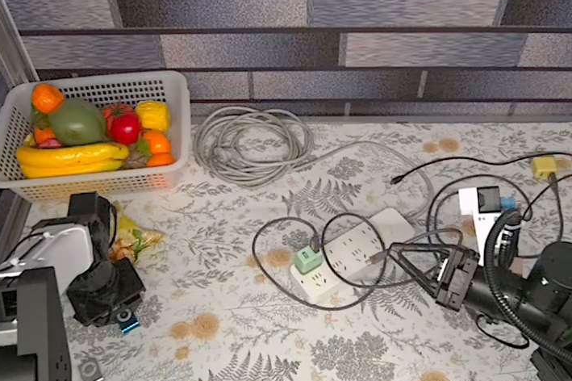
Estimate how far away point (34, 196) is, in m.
1.06
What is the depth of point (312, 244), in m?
0.94
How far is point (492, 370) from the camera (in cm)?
90.4
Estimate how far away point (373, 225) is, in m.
1.02
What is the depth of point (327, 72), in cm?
118.6
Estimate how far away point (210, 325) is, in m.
0.94
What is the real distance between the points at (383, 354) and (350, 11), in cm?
61.0
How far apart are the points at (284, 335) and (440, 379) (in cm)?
25.0
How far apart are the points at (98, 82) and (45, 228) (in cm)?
53.4
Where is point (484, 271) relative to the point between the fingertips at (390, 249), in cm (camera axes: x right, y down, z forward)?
9.8, 1.8, -5.3
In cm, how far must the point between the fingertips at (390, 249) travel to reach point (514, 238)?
14.5
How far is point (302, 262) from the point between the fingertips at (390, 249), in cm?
25.5
